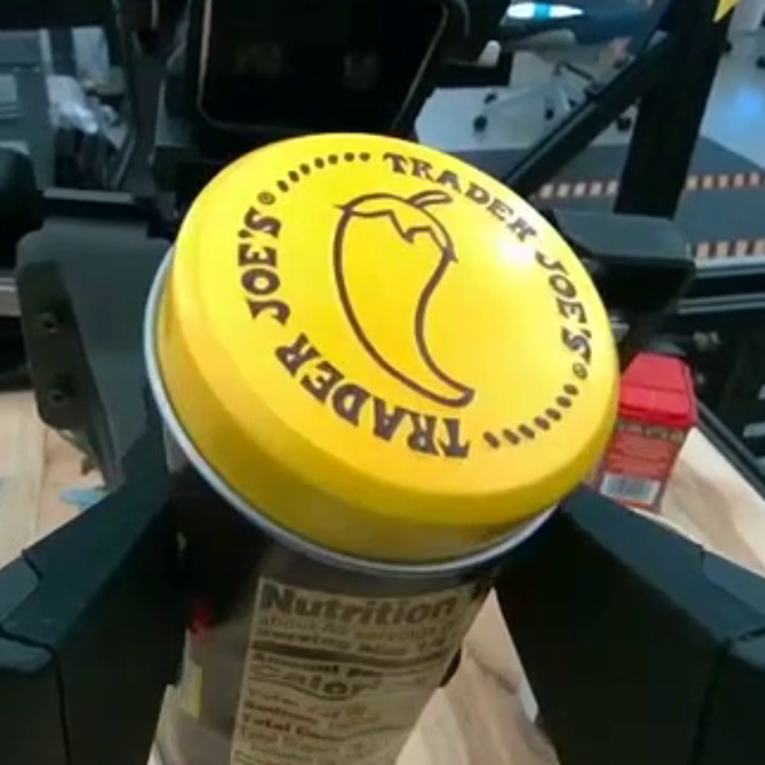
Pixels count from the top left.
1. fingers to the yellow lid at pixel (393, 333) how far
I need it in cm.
4
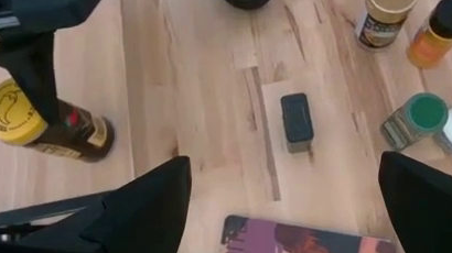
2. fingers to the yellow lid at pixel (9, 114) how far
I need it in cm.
24
